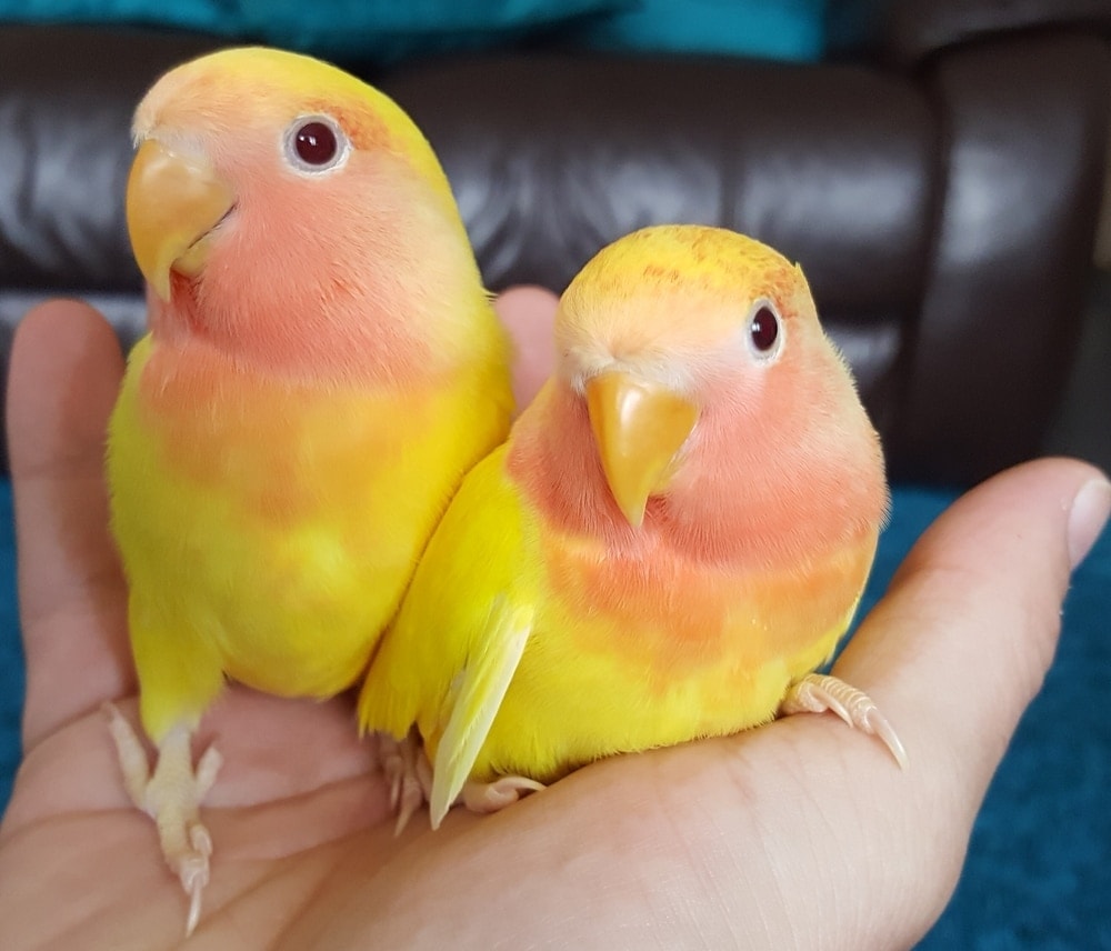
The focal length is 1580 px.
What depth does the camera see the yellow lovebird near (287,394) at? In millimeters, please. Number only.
190
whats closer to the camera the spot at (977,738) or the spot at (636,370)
spot at (636,370)
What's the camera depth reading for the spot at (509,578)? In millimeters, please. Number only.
185
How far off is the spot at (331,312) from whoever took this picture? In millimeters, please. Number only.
188
